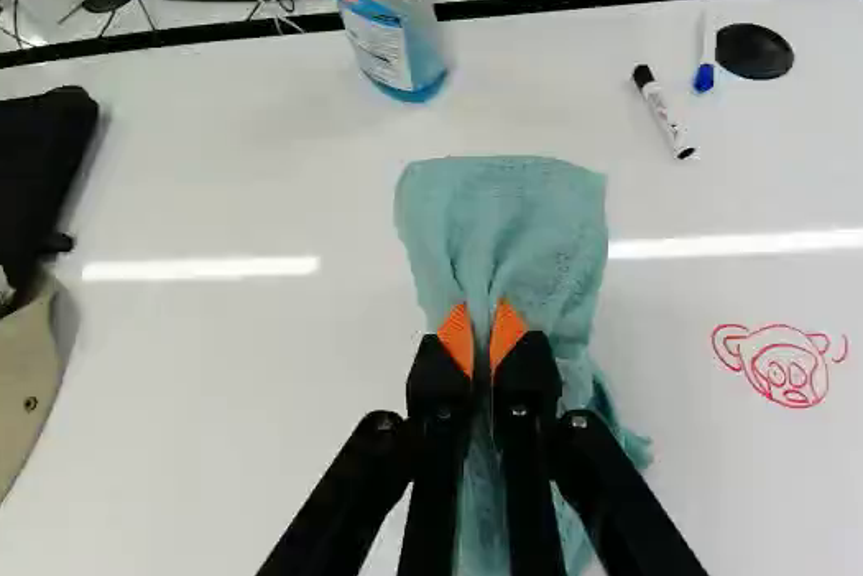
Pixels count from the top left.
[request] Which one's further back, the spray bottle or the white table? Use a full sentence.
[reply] Between the spray bottle and the white table, the more distant from the lens is the spray bottle.
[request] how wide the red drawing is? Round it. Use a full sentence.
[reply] The span of the red drawing from edge to edge is 0.09 m.
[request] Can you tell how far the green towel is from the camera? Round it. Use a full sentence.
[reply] The scene depth at the green towel is 0.15 m.
